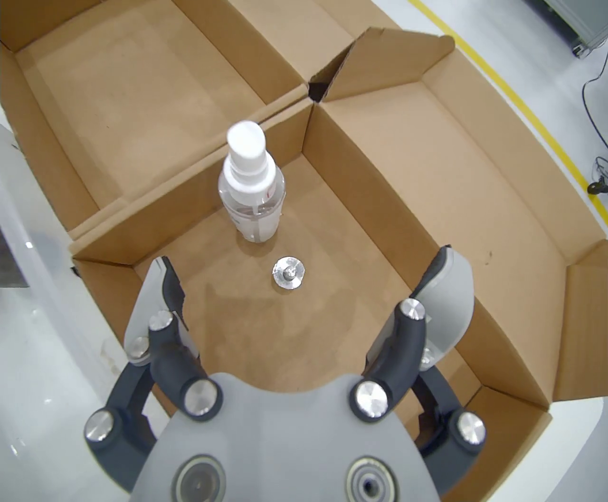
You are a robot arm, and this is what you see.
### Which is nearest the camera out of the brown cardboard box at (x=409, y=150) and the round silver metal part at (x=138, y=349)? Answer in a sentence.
Between the brown cardboard box at (x=409, y=150) and the round silver metal part at (x=138, y=349), the lens is nearest to the round silver metal part.

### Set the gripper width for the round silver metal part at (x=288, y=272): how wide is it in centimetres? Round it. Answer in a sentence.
The span of the round silver metal part at (x=288, y=272) from edge to edge is 3 cm.

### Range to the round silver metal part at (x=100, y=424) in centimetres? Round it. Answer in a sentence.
From the lens, the round silver metal part at (x=100, y=424) is about 6 cm away.

